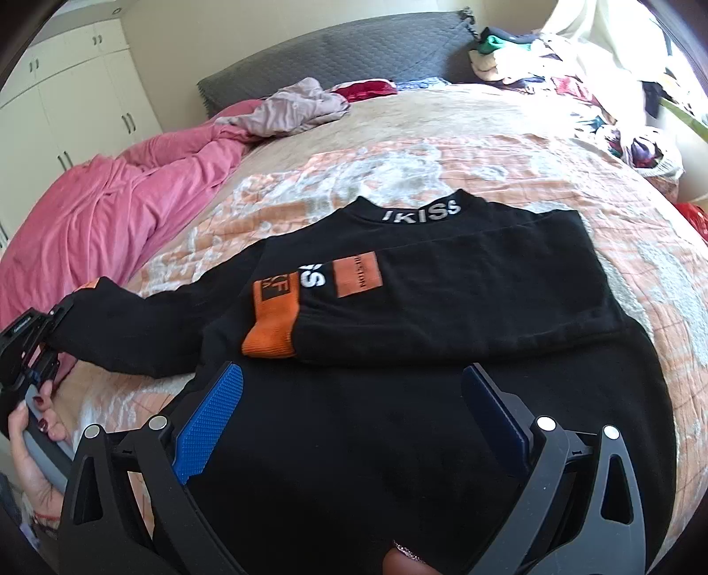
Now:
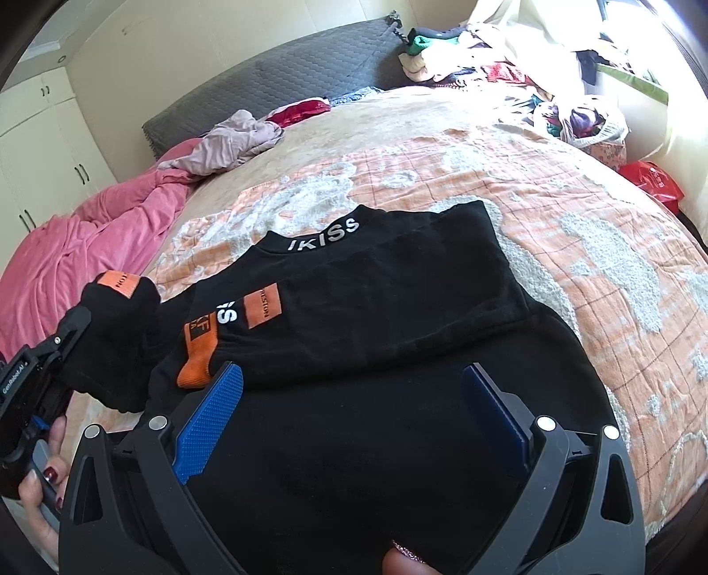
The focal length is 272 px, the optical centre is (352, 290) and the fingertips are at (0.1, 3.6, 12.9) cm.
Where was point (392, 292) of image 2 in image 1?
[505, 283]
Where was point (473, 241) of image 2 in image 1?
[574, 248]
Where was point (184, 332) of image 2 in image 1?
[253, 291]
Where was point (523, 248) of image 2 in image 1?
[612, 265]
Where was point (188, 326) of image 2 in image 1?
[259, 284]
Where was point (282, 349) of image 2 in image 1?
[384, 325]
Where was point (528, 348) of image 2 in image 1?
[622, 358]
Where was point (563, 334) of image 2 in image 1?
[649, 350]
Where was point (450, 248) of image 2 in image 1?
[553, 250]
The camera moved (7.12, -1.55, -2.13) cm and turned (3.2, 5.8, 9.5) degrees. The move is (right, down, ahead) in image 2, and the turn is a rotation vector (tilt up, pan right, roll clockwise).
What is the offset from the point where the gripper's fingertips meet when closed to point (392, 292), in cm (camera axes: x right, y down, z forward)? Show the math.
Same point in image 1: (505, 283)
Lens distortion: too large to triangulate
Depth by eye ≈ 24.0 cm
Right of the camera = (x - centre x) × depth / focal length = (392 - 352) × 24.0 / 272 = 3.5 cm
Down from the camera = (y - centre y) × depth / focal length = (292 - 290) × 24.0 / 272 = 0.2 cm
Offset = (right, down, depth) - fingertips = (3.5, 0.2, 24.0) - (0.1, 3.6, 12.9) = (3.4, -3.4, 11.1) cm
Between the fingers? no
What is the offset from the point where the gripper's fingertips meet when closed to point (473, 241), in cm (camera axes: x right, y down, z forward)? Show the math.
Same point in image 1: (574, 248)
Lens distortion: too large to triangulate
Depth by eye ≈ 23.9 cm
Right of the camera ≈ 11.6 cm
Down from the camera ≈ -4.7 cm
Offset = (right, down, depth) - fingertips = (11.6, -4.7, 23.9) - (0.1, 3.6, 12.9) = (11.5, -8.3, 11.0) cm
Between the fingers? no
